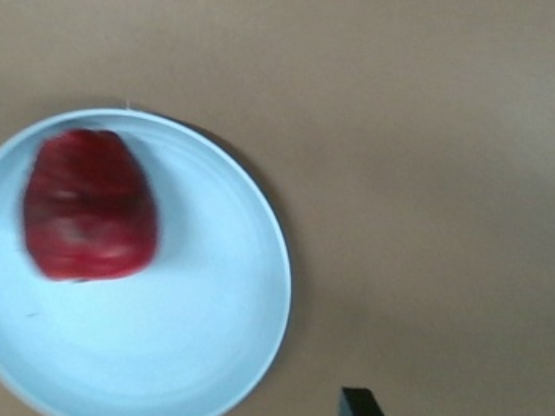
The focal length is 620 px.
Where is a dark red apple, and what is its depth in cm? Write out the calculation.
Location: (89, 206)
Edge pixels: (90, 130), (90, 279)
Size in pixels = 279 - 130 = 149 px
Real size: about 7.1 cm
Distance from the camera = focal length * real size / size in pixels = 620 * 7.1 / 149 = 29.5 cm
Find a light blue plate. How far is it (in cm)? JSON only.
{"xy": [120, 359], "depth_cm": 37.7}
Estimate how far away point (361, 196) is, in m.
0.340
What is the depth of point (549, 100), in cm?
31.6
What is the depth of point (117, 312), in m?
0.370
